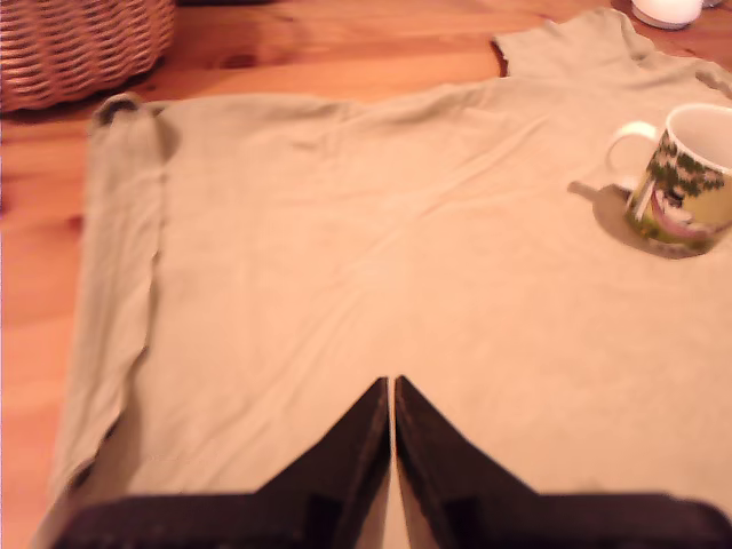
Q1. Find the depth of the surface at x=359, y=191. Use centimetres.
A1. 39.7cm.

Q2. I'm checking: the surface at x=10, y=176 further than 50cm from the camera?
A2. No.

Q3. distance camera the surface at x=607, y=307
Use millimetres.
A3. 343mm.

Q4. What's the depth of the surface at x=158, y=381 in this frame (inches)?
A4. 11.2in.

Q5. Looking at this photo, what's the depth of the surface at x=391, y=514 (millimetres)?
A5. 250mm.

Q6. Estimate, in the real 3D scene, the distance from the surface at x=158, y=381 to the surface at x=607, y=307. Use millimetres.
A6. 283mm.

